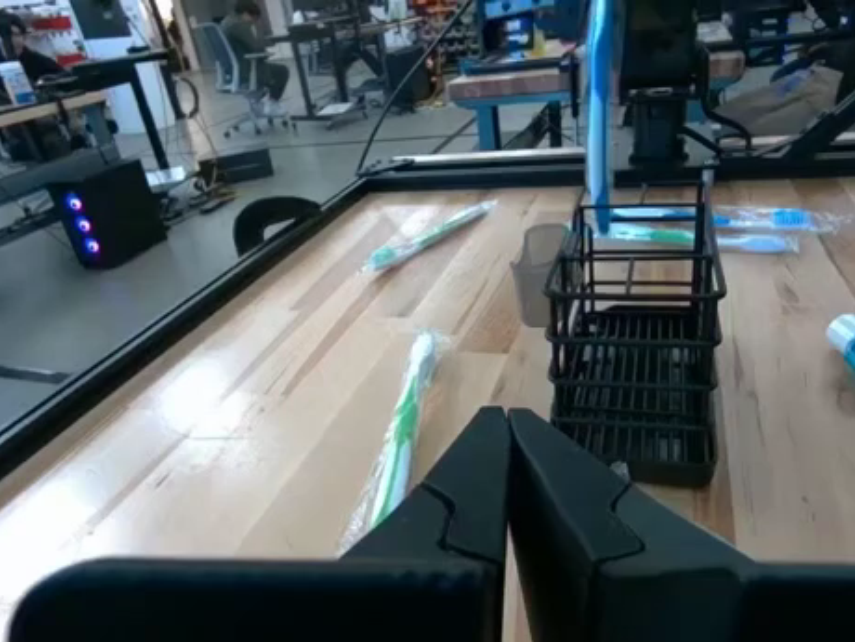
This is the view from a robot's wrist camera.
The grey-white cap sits 12.9 inches from the gripper's fingertips.
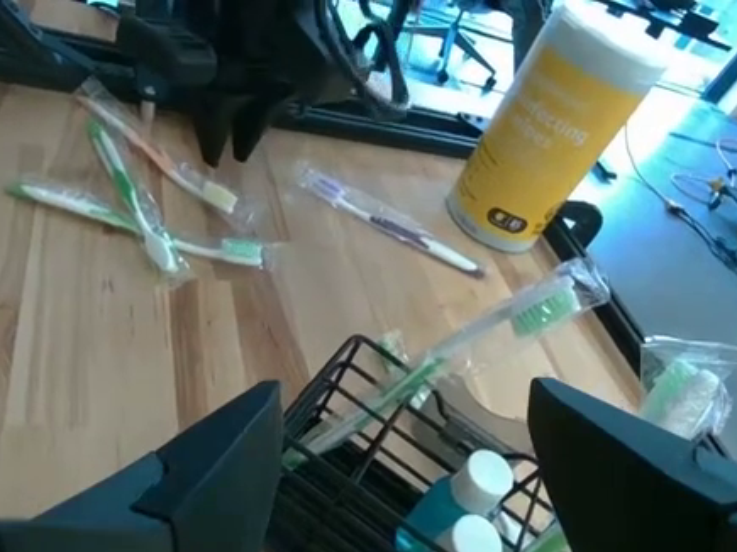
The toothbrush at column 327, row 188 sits 17.0 inches from the gripper's fingertips.
